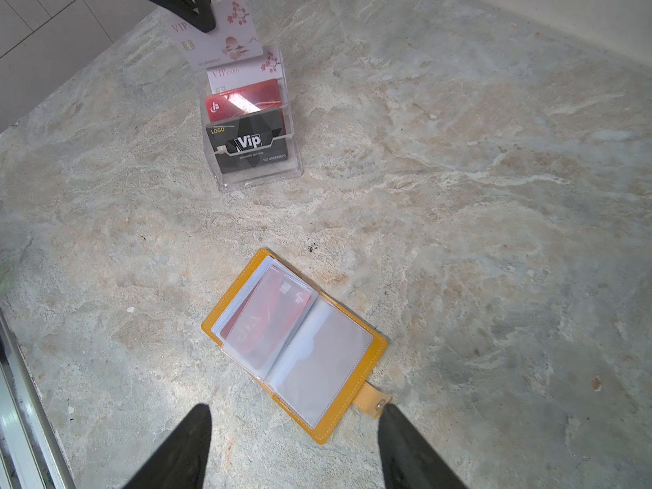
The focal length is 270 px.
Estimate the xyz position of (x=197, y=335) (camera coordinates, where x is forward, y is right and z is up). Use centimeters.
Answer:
(27.3, -13.8, -9.2)

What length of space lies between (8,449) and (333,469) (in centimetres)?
34.2

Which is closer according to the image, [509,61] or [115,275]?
[115,275]

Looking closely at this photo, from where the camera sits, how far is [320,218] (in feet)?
1.040

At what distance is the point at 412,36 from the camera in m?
0.411

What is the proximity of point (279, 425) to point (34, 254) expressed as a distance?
0.383 metres

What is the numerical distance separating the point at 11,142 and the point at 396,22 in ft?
2.039

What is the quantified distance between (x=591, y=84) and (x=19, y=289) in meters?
0.719

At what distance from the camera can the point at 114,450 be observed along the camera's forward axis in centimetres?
23.4

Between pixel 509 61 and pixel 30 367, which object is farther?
pixel 509 61

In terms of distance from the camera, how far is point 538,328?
0.880ft

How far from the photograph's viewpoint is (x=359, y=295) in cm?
28.4

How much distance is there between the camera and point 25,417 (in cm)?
24.4

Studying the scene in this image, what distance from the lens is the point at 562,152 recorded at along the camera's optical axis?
1.094 ft

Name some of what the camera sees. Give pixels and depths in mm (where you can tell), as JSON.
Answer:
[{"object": "clear box", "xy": [250, 177]}, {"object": "red card", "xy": [267, 317], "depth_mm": 266}, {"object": "card holder", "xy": [366, 399], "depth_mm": 245}, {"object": "whitish card", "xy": [216, 40], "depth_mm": 279}]

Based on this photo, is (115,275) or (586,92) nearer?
(115,275)

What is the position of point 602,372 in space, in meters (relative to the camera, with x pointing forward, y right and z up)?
(0.254, 0.226, -0.099)

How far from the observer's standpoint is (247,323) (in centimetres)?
26.5
